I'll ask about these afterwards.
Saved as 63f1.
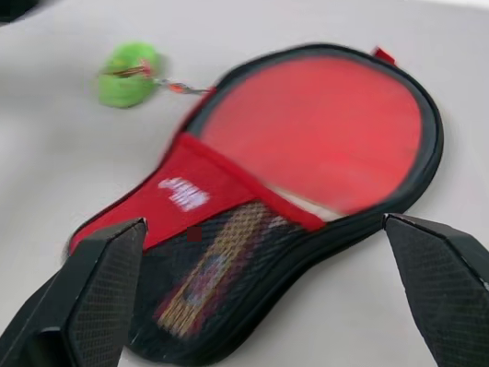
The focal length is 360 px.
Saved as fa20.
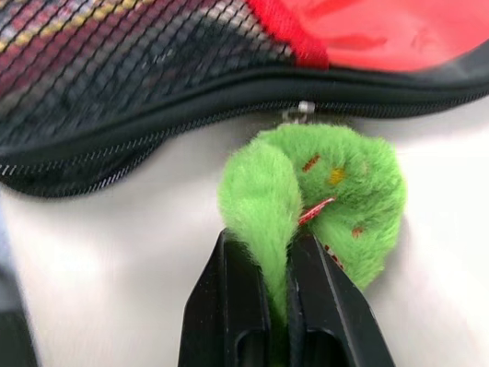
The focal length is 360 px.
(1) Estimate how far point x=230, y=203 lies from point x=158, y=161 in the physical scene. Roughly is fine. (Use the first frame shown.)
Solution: Approximately 0.08 m.
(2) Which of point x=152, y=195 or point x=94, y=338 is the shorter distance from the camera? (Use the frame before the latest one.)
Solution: I'd say point x=94, y=338.
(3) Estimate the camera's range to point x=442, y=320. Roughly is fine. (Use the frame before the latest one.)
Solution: Somewhere near 0.08 m.
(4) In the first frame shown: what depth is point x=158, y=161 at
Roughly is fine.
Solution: About 0.28 m from the camera.
